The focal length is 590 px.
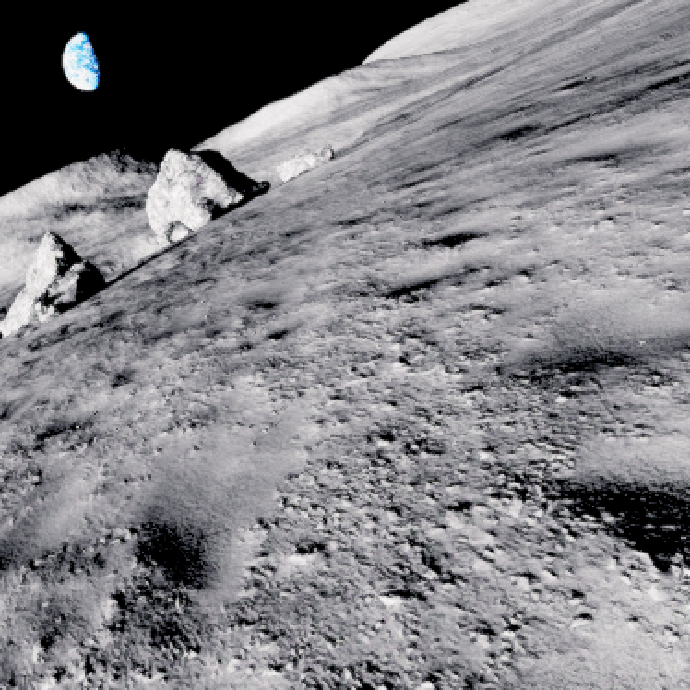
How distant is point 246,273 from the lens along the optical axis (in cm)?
939

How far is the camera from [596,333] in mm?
3662

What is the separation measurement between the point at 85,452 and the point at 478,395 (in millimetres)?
3619

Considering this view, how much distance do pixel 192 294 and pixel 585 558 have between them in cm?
842

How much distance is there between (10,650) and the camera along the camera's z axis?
3123 mm

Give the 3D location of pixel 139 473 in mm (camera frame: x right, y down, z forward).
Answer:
(-1590, 973, 4442)

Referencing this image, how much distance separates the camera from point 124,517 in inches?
155

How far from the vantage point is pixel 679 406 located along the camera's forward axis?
2.89 m

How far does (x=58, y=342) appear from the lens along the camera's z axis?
40.0 feet

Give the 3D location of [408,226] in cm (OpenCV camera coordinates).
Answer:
(75, -151, 746)

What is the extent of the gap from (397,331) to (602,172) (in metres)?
2.95

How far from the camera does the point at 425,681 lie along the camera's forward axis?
219cm

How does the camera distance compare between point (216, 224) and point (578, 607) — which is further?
point (216, 224)

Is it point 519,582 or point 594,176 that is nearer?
point 519,582

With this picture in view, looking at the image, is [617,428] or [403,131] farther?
[403,131]

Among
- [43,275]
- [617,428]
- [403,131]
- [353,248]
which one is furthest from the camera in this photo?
[43,275]

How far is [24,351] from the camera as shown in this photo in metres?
13.8

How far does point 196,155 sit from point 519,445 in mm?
37894

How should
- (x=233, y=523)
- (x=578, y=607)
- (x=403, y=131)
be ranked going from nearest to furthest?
(x=578, y=607)
(x=233, y=523)
(x=403, y=131)

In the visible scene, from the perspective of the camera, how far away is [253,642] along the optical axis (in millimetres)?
2591

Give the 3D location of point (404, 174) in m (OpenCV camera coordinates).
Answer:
(1.09, -3.30, 11.36)

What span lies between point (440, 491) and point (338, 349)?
2.13 metres

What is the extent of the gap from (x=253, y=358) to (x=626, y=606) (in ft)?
12.8
